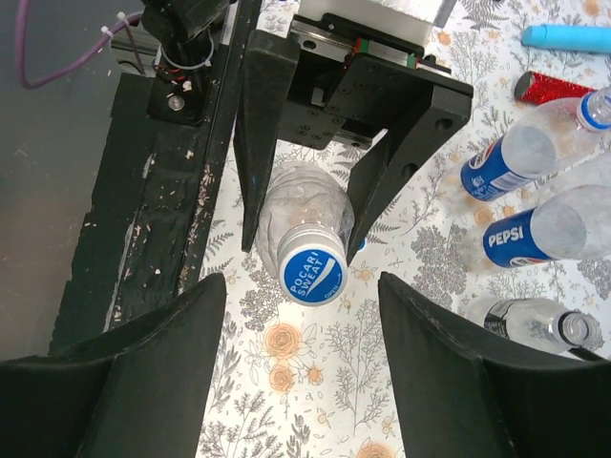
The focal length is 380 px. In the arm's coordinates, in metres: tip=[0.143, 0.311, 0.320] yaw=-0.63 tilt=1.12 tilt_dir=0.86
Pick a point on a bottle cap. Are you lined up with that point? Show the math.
Bottle cap: pixel (312, 266)
Where the gripper would land, going straight down: (299, 283)
Gap right in the image: about 0.005 m
Gap up in the image: about 0.007 m
Image right, in the arm's axes = (cos(yaw), sin(yaw)) = (cos(-0.63), sin(-0.63)) = (0.808, -0.589)
Image up, in the arm's axes = (-sin(yaw), cos(yaw)) = (0.589, 0.808)
Move = gap right * image right + gap up * image up = 0.005 * (0.808, -0.589) + 0.007 * (0.589, 0.808) = (0.008, 0.003) m
Target = tip + move = (0.143, 0.311) + (0.008, 0.003) = (0.151, 0.314) m
Length of the move = sqrt(0.008^2 + 0.003^2) = 0.009 m
Lined up (within 0.02 m)? 0.009 < 0.02, so yes
